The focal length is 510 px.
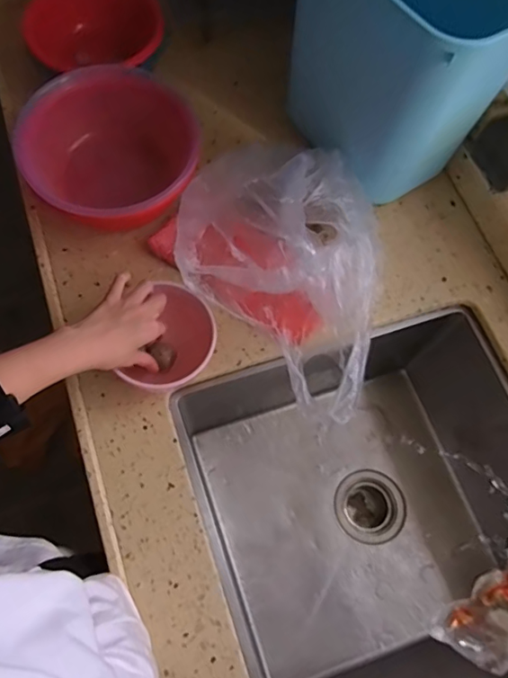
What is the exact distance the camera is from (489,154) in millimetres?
710

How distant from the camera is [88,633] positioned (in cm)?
32.5

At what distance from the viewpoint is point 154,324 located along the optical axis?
0.536 metres

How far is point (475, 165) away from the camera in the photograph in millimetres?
715

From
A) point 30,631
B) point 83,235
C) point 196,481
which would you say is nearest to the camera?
point 30,631

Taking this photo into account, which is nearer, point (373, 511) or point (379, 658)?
point (379, 658)

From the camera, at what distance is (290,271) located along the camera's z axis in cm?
53.3

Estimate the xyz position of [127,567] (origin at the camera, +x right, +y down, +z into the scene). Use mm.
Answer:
(-136, 245, 529)

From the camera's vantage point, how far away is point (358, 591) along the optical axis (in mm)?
750

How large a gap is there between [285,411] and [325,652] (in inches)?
13.78

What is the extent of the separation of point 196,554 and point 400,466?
416 millimetres

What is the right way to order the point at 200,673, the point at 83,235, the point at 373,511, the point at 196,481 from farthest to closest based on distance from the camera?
the point at 373,511 > the point at 83,235 > the point at 196,481 > the point at 200,673

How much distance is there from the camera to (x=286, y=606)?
28.76 inches

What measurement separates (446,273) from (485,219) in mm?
87

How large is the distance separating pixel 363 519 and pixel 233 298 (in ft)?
1.698

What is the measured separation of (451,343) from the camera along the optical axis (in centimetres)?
85.0

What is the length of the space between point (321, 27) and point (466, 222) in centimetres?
32.1

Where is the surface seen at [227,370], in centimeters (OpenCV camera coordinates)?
(-3.4, 4.0, 63.2)

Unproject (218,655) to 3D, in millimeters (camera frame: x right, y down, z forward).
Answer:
(-37, 324, 509)

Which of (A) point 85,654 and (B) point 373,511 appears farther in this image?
(B) point 373,511

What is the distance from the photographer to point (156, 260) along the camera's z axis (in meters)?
0.671

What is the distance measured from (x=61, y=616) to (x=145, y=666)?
123 millimetres

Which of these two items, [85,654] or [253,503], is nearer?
[85,654]
